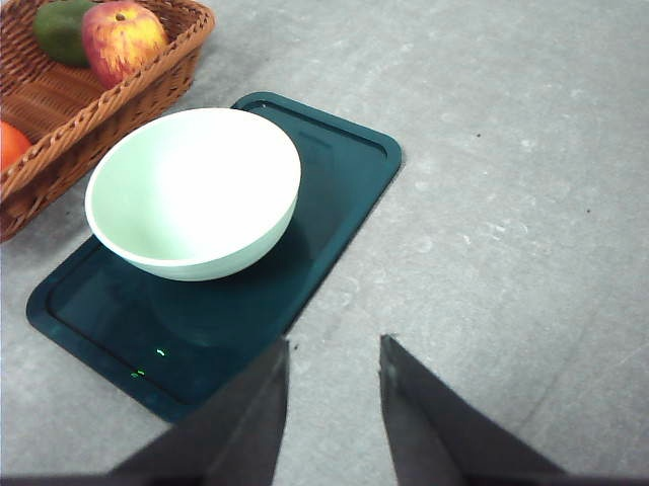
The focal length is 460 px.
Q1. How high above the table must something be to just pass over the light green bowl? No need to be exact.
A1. About 65 mm.

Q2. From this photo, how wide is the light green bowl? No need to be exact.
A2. About 128 mm.

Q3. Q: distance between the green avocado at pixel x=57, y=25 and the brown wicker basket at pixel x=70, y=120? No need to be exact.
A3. About 145 mm.

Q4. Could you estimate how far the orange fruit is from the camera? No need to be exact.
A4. About 332 mm.

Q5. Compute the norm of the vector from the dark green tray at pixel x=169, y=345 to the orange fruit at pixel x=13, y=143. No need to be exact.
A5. About 192 mm.

